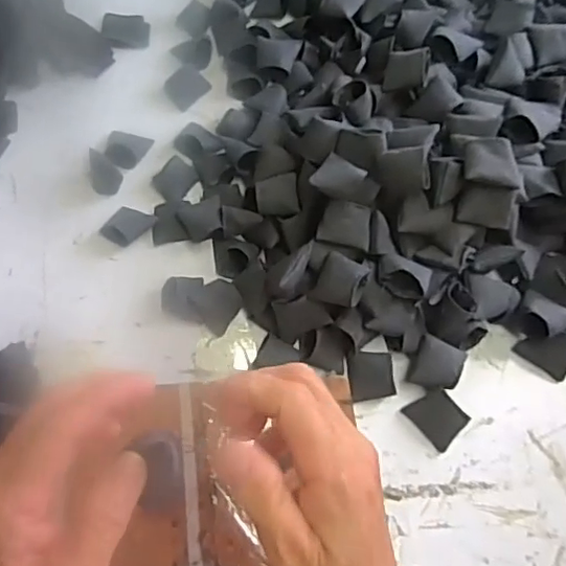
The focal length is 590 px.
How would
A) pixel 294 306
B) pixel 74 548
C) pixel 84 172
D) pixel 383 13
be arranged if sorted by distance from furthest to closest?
pixel 383 13
pixel 84 172
pixel 294 306
pixel 74 548

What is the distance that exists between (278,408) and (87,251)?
0.333 meters

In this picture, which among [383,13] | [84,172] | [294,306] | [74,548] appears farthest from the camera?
[383,13]

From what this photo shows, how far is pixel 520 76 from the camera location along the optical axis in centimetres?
59.9

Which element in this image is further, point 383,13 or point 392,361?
point 383,13

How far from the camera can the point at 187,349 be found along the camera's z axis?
0.498 metres

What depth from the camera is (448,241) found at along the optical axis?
1.700 feet

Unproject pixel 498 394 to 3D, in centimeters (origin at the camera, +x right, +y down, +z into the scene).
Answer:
(17.4, 9.2, 54.4)

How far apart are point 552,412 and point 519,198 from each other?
181 mm

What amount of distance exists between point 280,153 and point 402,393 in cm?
23.2

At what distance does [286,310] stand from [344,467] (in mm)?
259

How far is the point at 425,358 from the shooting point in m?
0.519

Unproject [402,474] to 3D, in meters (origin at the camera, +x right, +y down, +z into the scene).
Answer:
(0.089, 0.150, 0.499)

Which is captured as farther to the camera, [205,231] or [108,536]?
[205,231]

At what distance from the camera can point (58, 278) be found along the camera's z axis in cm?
50.4

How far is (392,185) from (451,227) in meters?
0.059

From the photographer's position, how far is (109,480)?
0.224 m

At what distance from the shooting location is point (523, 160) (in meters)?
0.590

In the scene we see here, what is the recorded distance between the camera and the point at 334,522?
9.28 inches

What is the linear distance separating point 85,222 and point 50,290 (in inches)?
2.90

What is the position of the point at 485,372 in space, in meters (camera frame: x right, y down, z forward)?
(0.165, 0.074, 0.546)

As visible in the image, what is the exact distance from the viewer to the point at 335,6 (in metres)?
0.622
